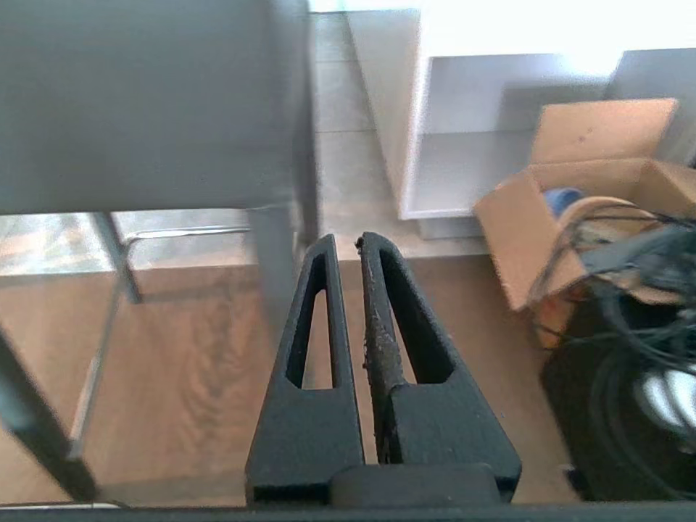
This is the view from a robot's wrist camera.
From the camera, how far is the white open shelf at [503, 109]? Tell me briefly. The white open shelf at [503, 109] sits about 116.5 cm away.
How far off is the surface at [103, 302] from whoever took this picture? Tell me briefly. 90.2 cm.
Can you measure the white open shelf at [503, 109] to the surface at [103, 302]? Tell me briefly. About 101.3 cm, straight-line.
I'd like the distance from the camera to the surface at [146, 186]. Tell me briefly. About 32.8 cm from the camera.
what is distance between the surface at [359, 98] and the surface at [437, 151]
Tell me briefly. My estimate is 53.8 cm.
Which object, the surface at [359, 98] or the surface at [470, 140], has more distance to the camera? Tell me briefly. It's the surface at [359, 98].
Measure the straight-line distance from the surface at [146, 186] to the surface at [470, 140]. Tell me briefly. Approximately 96.6 cm.
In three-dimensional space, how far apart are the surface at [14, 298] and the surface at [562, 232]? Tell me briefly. Close to 102.9 cm.
